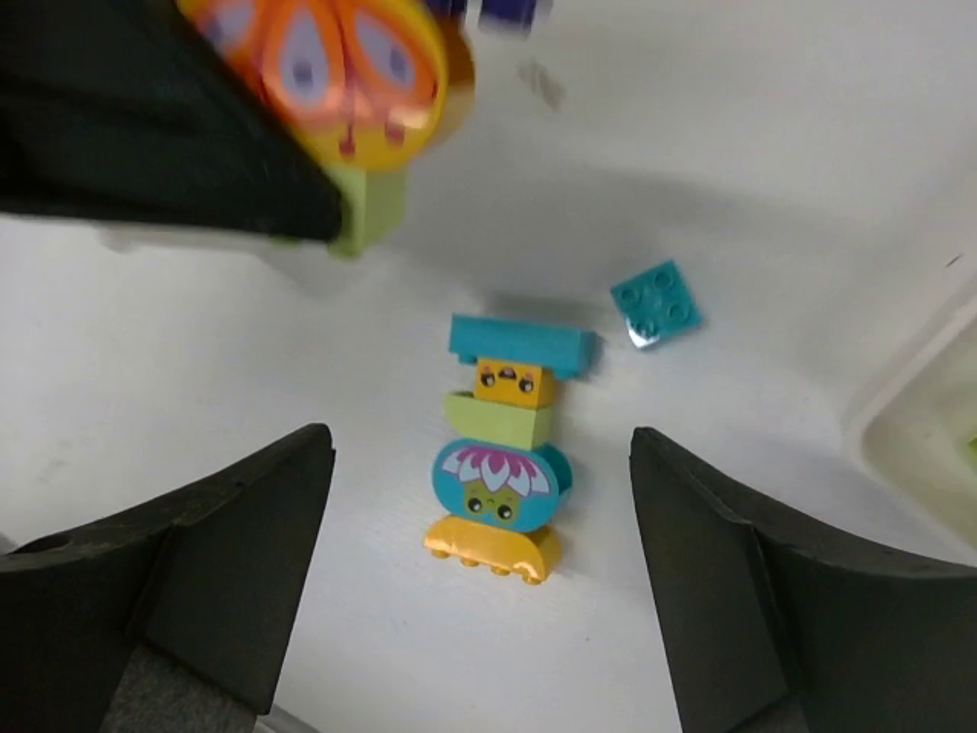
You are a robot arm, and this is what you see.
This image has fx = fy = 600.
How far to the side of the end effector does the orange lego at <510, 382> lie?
Right by 9 mm
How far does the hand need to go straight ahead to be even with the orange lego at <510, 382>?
About 90 mm
